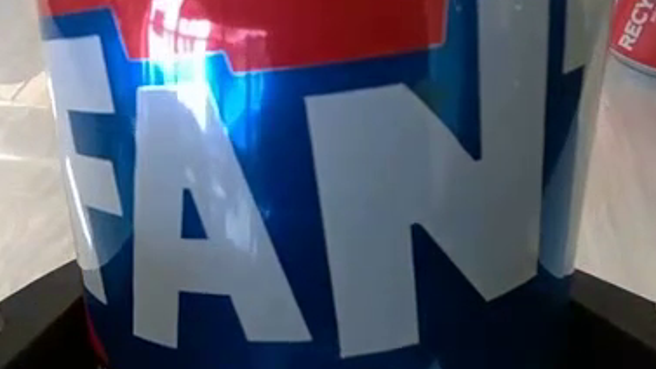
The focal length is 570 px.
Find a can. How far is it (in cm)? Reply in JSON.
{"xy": [324, 33], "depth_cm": 5.1}
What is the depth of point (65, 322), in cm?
7.2
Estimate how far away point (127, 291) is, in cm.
6.3
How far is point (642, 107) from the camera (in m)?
0.222
